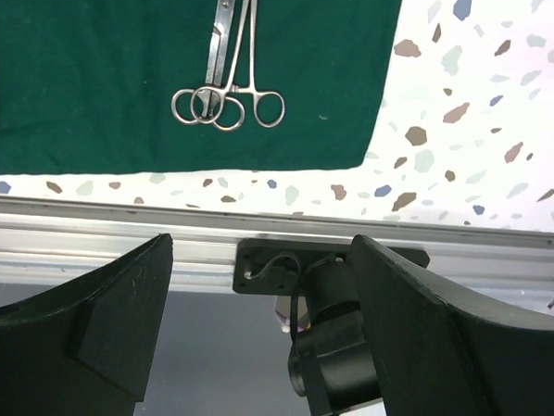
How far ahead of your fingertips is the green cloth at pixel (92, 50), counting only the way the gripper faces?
~15.1 cm
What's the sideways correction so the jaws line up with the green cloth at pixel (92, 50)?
left: 11.5 cm
